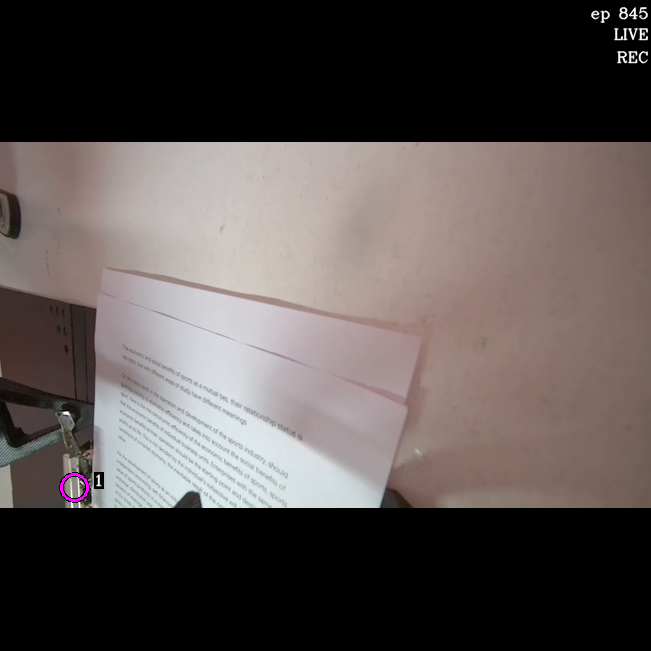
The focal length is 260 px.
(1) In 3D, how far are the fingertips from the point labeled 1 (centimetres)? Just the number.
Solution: 20.2
